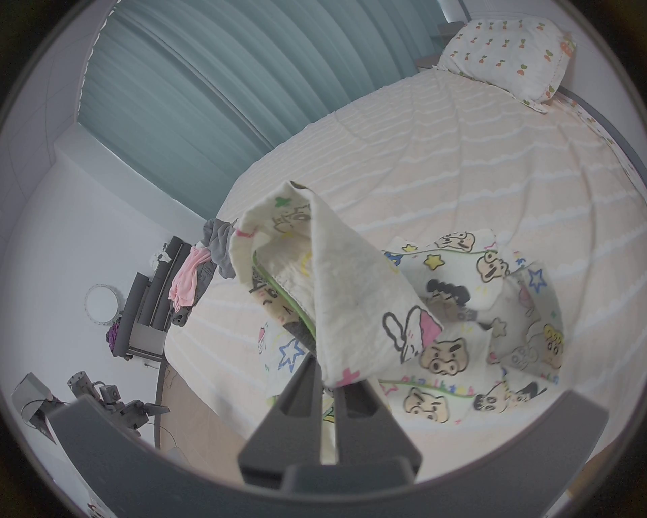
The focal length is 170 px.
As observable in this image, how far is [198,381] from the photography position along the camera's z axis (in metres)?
0.395

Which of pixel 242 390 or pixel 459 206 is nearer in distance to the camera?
pixel 459 206

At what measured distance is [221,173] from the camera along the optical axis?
1.614 m

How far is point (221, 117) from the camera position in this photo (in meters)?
1.096

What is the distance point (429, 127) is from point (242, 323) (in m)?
0.688

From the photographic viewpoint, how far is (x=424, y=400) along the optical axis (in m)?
0.134

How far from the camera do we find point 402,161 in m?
0.337

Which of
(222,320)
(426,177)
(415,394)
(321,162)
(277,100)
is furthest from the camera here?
(277,100)

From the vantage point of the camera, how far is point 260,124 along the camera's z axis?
3.887ft

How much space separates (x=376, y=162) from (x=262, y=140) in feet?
4.579

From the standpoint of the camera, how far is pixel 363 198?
13.72 inches

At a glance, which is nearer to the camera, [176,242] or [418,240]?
[418,240]

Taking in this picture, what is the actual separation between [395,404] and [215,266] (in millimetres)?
756

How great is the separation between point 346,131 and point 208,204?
217.7 centimetres

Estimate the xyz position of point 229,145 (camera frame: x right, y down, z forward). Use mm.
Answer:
(-875, -1068, 1332)

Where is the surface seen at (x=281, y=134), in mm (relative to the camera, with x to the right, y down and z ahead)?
(-349, -1064, 1271)

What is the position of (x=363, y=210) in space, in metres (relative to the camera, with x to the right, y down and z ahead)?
(0.081, -0.098, 0.335)

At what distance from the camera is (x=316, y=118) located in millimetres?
1149

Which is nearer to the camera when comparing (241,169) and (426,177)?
(426,177)

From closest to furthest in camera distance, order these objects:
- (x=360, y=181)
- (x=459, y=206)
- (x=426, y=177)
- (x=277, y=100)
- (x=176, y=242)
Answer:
(x=459, y=206)
(x=426, y=177)
(x=360, y=181)
(x=277, y=100)
(x=176, y=242)

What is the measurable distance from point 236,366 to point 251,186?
924 mm

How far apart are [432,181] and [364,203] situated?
13.9 cm

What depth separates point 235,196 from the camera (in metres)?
1.068
